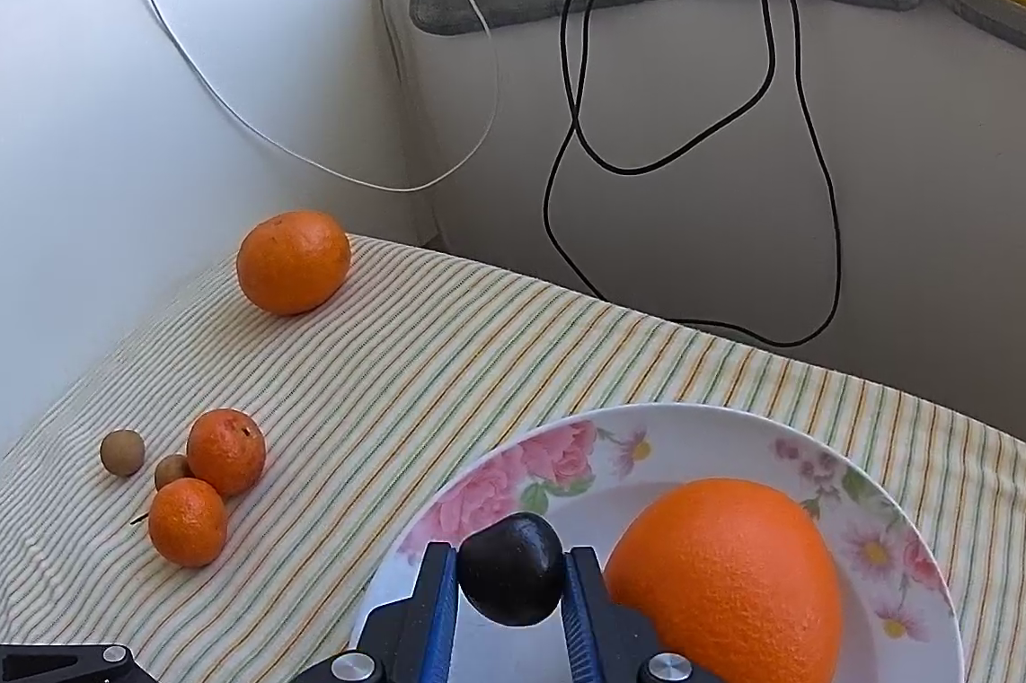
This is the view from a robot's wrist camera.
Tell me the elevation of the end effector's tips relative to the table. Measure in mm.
51 mm.
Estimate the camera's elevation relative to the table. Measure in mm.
171 mm.
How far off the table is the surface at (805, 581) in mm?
64 mm.
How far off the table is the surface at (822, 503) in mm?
24 mm.
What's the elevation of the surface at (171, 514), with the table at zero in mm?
27 mm.
